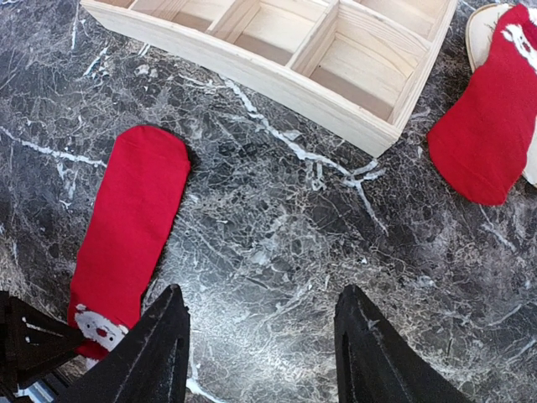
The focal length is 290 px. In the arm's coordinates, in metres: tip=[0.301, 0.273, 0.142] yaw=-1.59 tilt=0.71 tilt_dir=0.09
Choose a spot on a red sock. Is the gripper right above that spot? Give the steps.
Red sock: at (138, 196)
Going straight down, the gripper lands at: (281, 259)
Gap right in the image ≈ -0.117 m
Gap up in the image ≈ 0.049 m
Image right, in the arm's axes = (cos(yaw), sin(yaw)) = (cos(-1.59), sin(-1.59)) = (-0.019, -1.000)
Image up, in the arm's axes = (-sin(yaw), cos(yaw)) = (1.000, -0.019)
Move = gap right × image right + gap up × image up = -0.117 × (-0.019, -1.000) + 0.049 × (1.000, -0.019) = (0.051, 0.116) m
Target = tip + move = (0.301, 0.273) + (0.051, 0.116) = (0.352, 0.389) m
Length of the move = √(0.051² + 0.116²) = 0.127 m
Lined up (within 0.02 m)? 0.127 ≥ 0.02, so no
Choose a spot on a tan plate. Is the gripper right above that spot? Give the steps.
Tan plate: at (480, 28)
Going straight down, the gripper lands at: (281, 259)
Gap right in the image ≈ 0.191 m
Gap up in the image ≈ 0.197 m
Image right, in the arm's axes = (cos(yaw), sin(yaw)) = (cos(-1.59), sin(-1.59)) = (-0.019, -1.000)
Image up, in the arm's axes = (-sin(yaw), cos(yaw)) = (1.000, -0.019)
Move = gap right × image right + gap up × image up = 0.191 × (-0.019, -1.000) + 0.197 × (1.000, -0.019) = (0.193, -0.195) m
Target = tip + move = (0.301, 0.273) + (0.193, -0.195) = (0.494, 0.078) m
Length of the move = √(0.193² + (-0.195)²) = 0.274 m
Lined up (within 0.02 m)? 0.274 ≥ 0.02, so no
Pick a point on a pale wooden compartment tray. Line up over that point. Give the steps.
Pale wooden compartment tray: at (347, 63)
Going straight down, the gripper lands at: (281, 259)
Gap right in the image ≈ 0.058 m
Gap up in the image ≈ 0.156 m
Image right, in the arm's axes = (cos(yaw), sin(yaw)) = (cos(-1.59), sin(-1.59)) = (-0.019, -1.000)
Image up, in the arm's axes = (-sin(yaw), cos(yaw)) = (1.000, -0.019)
Move = gap right × image right + gap up × image up = 0.058 × (-0.019, -1.000) + 0.156 × (1.000, -0.019) = (0.155, -0.061) m
Target = tip + move = (0.301, 0.273) + (0.155, -0.061) = (0.456, 0.212) m
Length of the move = √(0.155² + (-0.061)²) = 0.167 m
Lined up already (within 0.02 m)? 0.167 ≥ 0.02, so no
